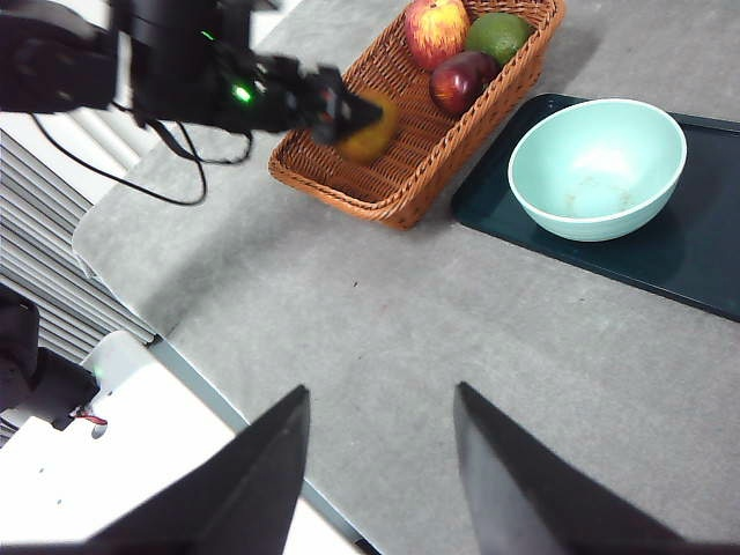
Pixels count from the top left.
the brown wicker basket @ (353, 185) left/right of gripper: Left.
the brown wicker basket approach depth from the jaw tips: 0.439 m.
